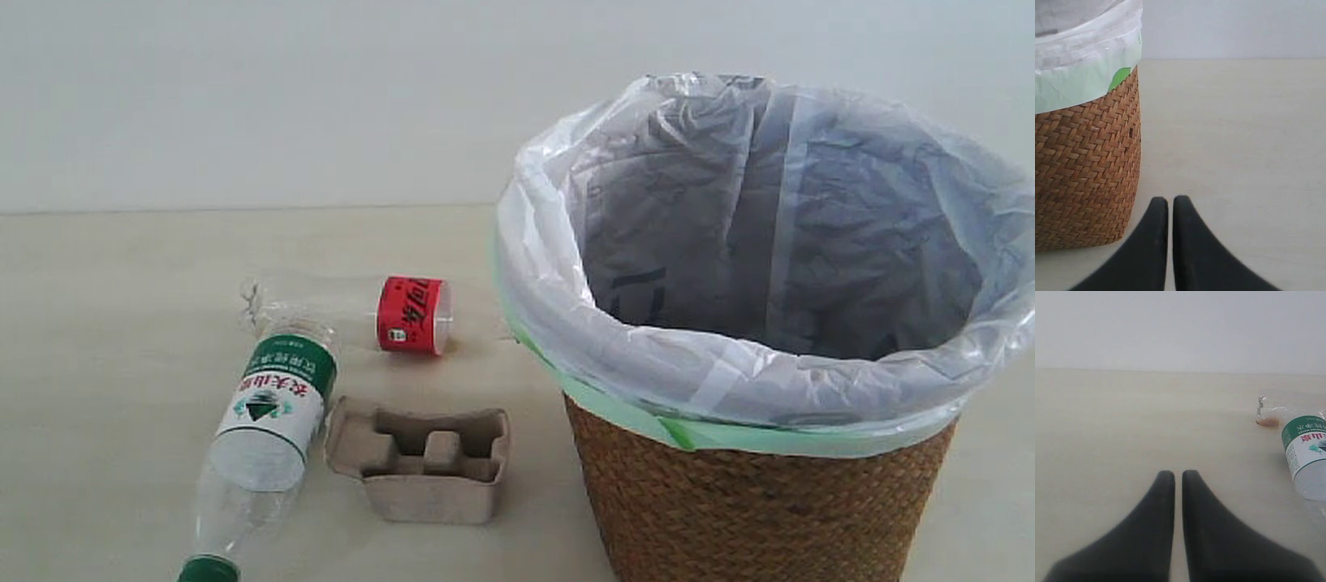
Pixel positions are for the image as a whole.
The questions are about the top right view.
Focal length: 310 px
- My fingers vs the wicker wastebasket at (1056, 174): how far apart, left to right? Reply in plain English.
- The lateral offset of the wicker wastebasket at (1056, 174) from the gripper fingertips is 8.5 centimeters to the left.
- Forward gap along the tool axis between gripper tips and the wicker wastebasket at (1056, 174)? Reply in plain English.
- The remaining forward travel before the fingers are even with the wicker wastebasket at (1056, 174) is 10.4 centimeters.
